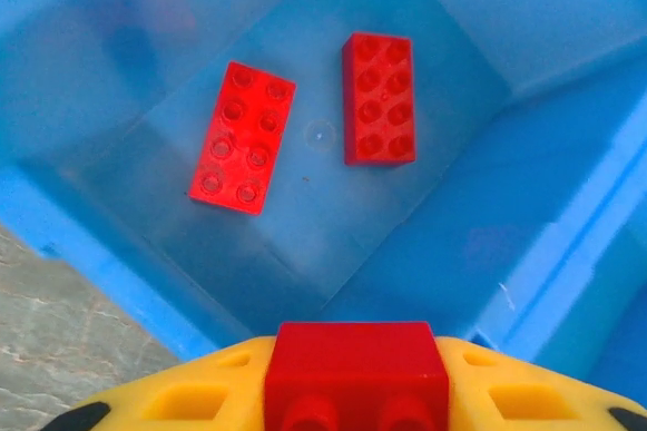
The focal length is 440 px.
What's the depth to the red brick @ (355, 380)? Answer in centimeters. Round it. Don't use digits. seven centimetres
